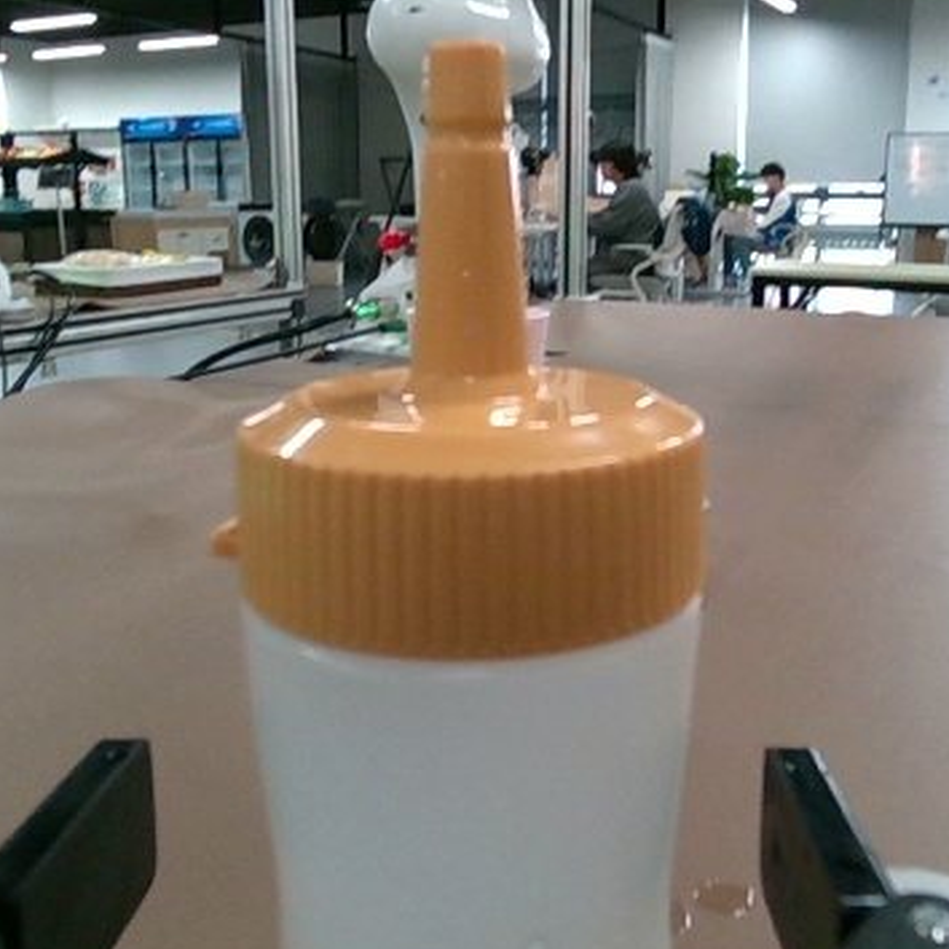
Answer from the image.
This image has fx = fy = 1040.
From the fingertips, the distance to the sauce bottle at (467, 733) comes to 59mm.
